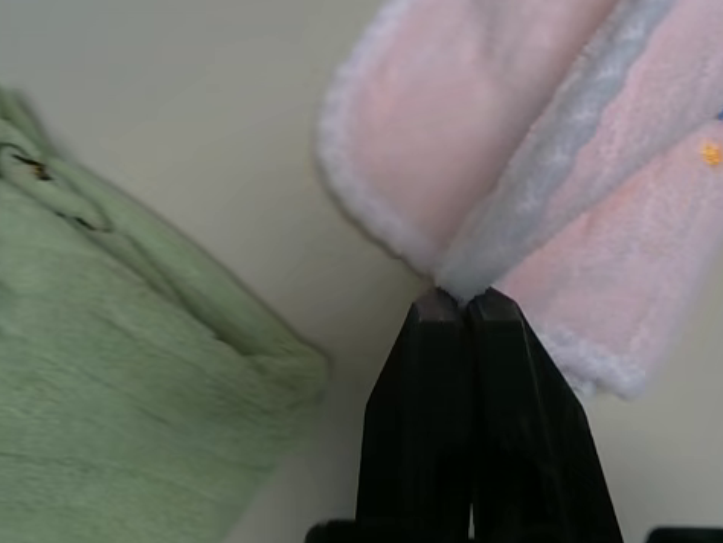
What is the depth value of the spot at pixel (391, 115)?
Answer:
The estimated depth of the spot at pixel (391, 115) from the camera is 19.6 centimetres.
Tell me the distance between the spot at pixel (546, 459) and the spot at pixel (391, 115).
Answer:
A straight line from the spot at pixel (546, 459) to the spot at pixel (391, 115) would be 14.6 centimetres long.
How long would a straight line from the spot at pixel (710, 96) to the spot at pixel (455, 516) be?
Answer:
Straight-line distance, the spot at pixel (710, 96) to the spot at pixel (455, 516): 13.5 centimetres.
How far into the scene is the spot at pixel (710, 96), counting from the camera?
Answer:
The camera is separated from the spot at pixel (710, 96) by 15.1 centimetres.
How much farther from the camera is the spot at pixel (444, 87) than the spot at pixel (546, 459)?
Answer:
From the camera, the spot at pixel (444, 87) is more distant than the spot at pixel (546, 459) by 12.3 centimetres.
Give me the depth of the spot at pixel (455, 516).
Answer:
The depth of the spot at pixel (455, 516) is 7.5 centimetres.
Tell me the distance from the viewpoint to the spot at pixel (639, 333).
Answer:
As far as I can tell, the spot at pixel (639, 333) is 15.6 centimetres from the camera.
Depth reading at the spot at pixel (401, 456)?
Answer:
The camera's distance to the spot at pixel (401, 456) comes out to 7.5 centimetres.
